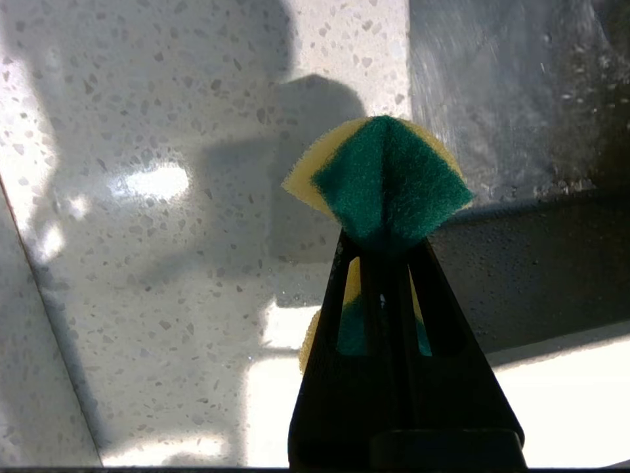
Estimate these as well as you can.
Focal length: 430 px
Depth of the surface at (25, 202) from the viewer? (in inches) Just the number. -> 6.3
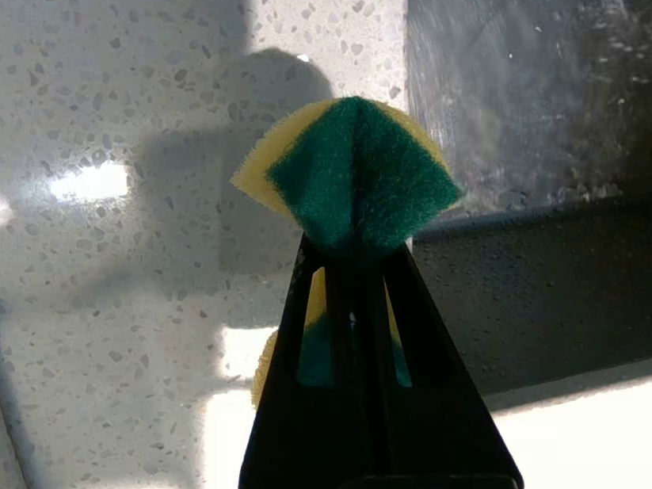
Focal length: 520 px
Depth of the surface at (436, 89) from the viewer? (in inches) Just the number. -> 16.0
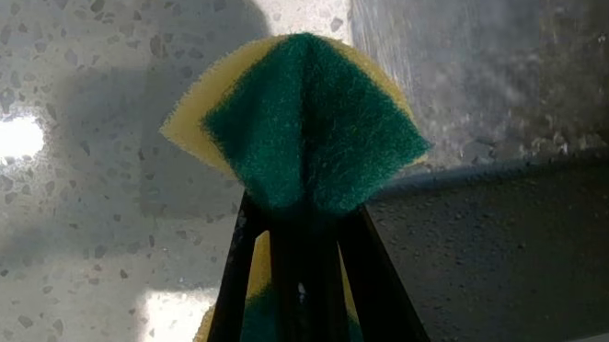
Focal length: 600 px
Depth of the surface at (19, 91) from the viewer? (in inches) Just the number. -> 6.4
